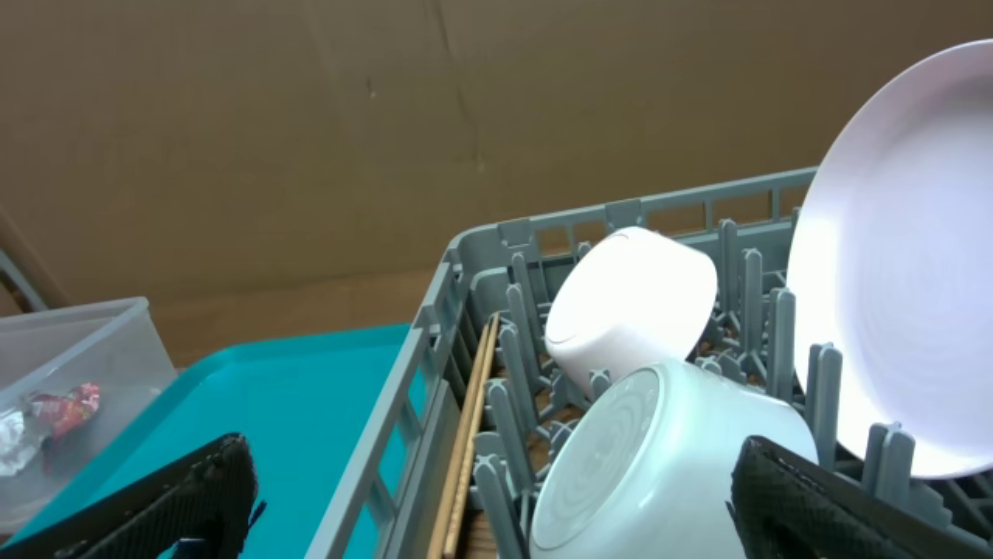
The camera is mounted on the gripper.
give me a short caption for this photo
white dishes drying in a grey rack beside a teal tray.
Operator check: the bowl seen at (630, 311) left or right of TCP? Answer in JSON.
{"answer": "right"}
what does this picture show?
it shows a grey dish rack holding white dishes and a pair of wooden chopsticks, next to a teal tray and a clear plastic bin.
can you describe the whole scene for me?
a grey plastic dish rack on the right holds a white plate, two upturned white cups or bowls and some thin wooden sticks. to its left there's a flat teal tray, and past that a translucent bin with some shiny silver and red wrappers in it. two dark gripper fingers poke in from the bottom, and a plain brown panel fills the background.
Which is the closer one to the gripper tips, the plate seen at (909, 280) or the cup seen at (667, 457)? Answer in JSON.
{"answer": "cup"}
